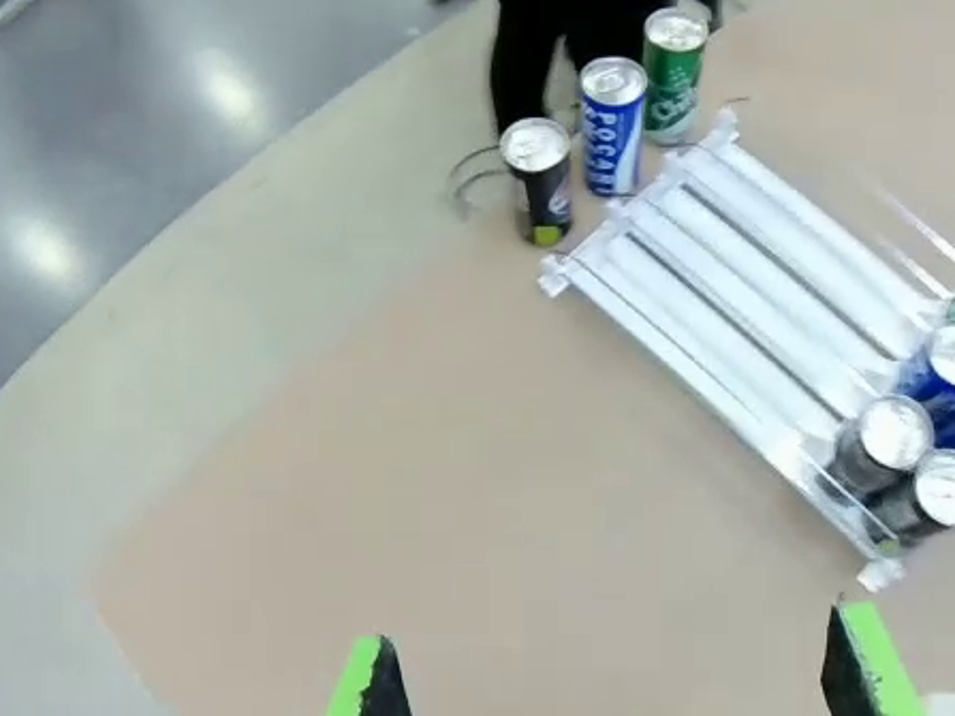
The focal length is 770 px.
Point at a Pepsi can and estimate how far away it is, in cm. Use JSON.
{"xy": [612, 80], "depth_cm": 57.5}
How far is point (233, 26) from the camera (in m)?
1.939
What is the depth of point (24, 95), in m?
1.930
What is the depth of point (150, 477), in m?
1.507
